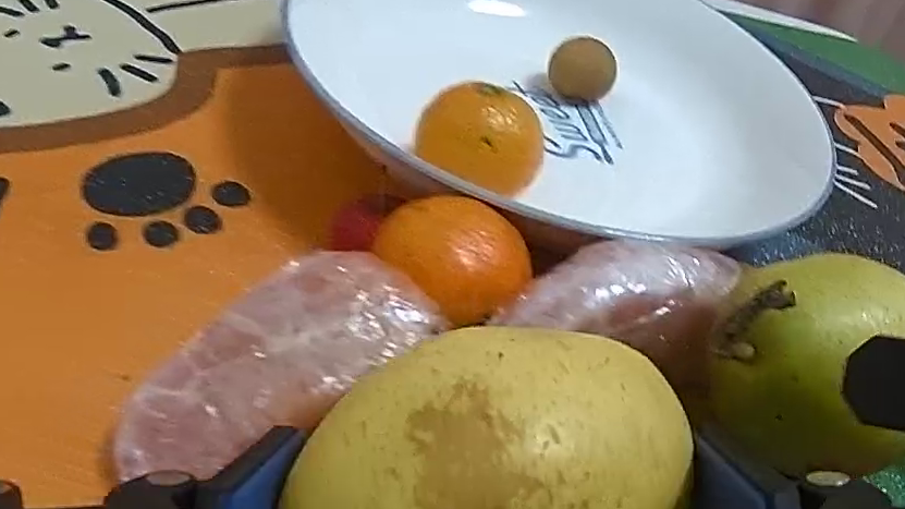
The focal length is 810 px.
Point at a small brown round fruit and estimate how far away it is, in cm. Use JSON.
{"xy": [584, 68], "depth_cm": 30.9}
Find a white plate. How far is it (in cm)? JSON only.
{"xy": [705, 142], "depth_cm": 31.8}
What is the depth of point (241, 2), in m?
0.331
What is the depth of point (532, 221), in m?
0.211
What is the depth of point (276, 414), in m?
0.161
